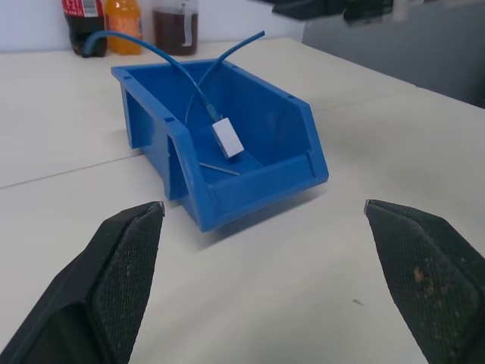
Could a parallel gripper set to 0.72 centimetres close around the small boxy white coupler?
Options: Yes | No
No
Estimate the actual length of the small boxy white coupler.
3.5 centimetres
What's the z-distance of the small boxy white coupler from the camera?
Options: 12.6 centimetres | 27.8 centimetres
27.8 centimetres
